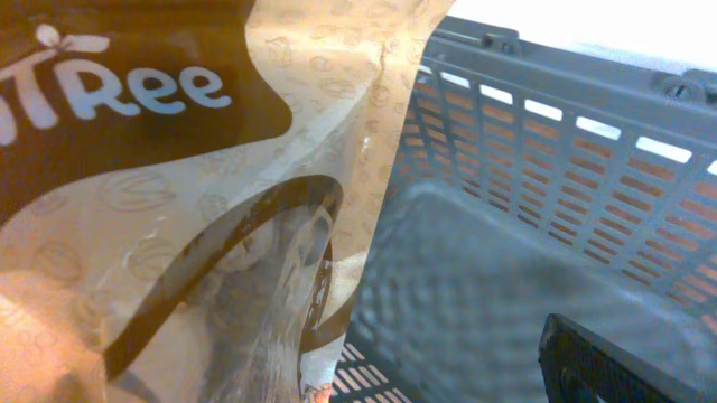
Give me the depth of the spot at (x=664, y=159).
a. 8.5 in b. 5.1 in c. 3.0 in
a.
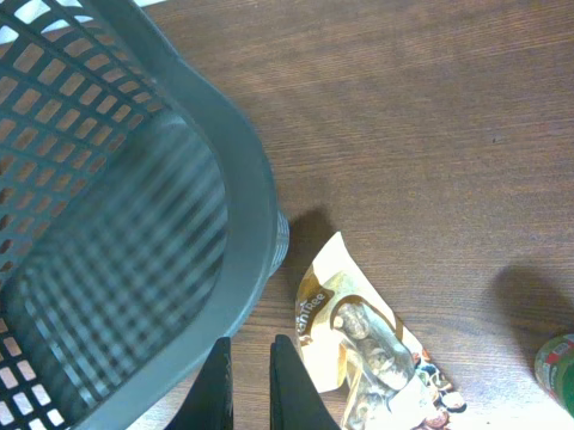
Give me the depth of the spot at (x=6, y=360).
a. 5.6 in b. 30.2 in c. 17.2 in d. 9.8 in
c.
